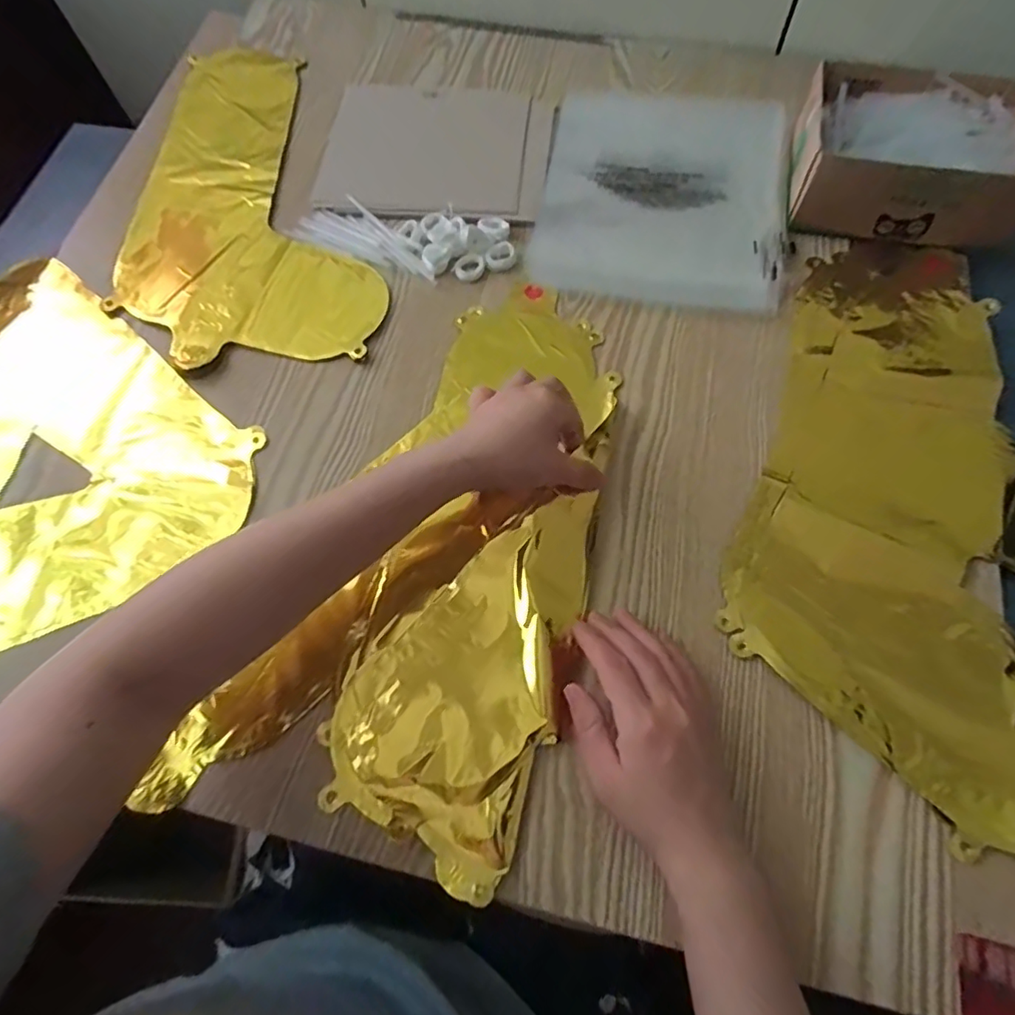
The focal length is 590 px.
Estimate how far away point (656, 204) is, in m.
0.516
